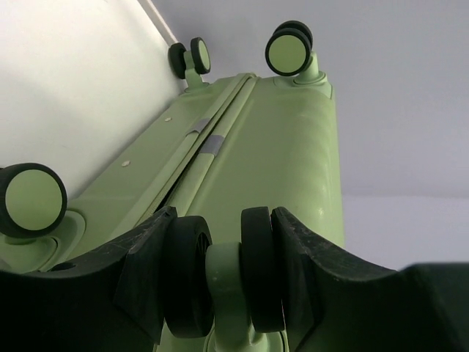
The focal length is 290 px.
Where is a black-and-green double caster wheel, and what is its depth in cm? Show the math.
Location: (289, 48)
Edge pixels: (289, 20), (289, 75)
Span in pixels = 75 - 20 = 55 px
Real span ≈ 6.5 cm
Depth = focal length * real span / span in pixels = 290 * 6.5 / 55 = 34.3 cm
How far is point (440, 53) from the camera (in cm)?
42.6
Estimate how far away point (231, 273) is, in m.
0.114
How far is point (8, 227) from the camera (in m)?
0.190
